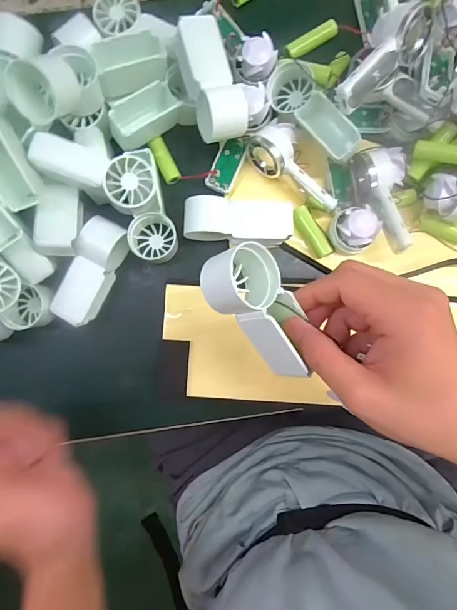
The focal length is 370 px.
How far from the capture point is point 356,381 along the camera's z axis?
0.687 feet

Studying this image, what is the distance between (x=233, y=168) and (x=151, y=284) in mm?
131

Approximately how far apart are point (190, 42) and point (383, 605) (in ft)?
1.416

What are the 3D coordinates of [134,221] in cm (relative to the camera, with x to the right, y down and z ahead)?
(-8.1, -7.2, 31.9)

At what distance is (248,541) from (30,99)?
1.539 feet

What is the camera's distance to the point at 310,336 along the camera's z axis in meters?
0.231

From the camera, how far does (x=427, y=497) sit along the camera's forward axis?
410mm

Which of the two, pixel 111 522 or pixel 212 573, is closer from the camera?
pixel 212 573

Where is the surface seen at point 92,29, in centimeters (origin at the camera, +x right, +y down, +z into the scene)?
(-11.4, -23.1, 31.3)

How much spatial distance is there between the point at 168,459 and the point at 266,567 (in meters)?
0.216

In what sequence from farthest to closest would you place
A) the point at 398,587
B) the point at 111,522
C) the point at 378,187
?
the point at 111,522 > the point at 378,187 > the point at 398,587

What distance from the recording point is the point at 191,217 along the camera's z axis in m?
0.323

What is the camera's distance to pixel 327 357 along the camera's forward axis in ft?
0.724

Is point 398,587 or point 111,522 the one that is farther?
point 111,522

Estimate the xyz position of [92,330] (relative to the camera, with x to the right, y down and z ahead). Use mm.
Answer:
(-126, 24, 346)

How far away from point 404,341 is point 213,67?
0.255 m

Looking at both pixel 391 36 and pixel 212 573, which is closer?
pixel 391 36

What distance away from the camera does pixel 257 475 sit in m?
0.440

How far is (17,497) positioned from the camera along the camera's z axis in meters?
0.245

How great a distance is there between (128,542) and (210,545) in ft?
2.069

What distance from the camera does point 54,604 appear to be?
26.2 centimetres

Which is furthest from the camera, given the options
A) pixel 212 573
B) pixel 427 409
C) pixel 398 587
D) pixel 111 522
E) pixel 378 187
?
pixel 111 522

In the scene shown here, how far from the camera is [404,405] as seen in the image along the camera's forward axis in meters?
0.197
